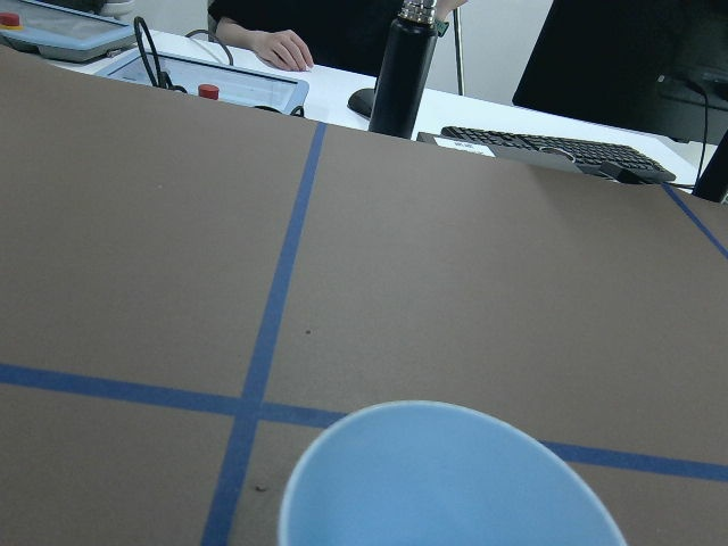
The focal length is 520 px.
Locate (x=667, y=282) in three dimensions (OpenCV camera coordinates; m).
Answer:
(0.243, 0.009, 0.420)

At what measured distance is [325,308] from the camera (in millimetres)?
303

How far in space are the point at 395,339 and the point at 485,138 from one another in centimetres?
70.8

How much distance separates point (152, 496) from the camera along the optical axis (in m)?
0.193

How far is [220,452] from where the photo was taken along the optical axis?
0.214 m

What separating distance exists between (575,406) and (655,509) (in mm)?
59

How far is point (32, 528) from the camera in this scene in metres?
0.175

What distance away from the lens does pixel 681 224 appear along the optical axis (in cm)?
53.1

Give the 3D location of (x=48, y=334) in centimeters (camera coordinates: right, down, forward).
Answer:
(-14.8, 3.0, 24.5)

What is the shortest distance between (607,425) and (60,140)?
0.427 meters

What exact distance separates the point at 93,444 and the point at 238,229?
0.588ft

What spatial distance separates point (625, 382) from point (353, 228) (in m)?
0.204

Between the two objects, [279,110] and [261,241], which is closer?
[261,241]

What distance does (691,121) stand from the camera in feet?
2.330

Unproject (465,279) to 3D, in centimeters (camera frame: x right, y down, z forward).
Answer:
(7.0, 0.6, 36.0)

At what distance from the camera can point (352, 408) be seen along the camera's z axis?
0.246m

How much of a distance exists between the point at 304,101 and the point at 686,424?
809 millimetres

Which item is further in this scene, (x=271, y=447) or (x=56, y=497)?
(x=271, y=447)

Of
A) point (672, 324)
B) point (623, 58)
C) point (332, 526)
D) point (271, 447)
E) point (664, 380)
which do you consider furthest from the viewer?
point (623, 58)

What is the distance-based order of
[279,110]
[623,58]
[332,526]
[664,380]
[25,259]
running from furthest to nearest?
1. [279,110]
2. [623,58]
3. [664,380]
4. [25,259]
5. [332,526]

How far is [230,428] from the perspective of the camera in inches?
8.82

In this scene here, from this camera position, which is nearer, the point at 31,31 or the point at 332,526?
the point at 332,526

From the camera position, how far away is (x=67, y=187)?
13.93 inches
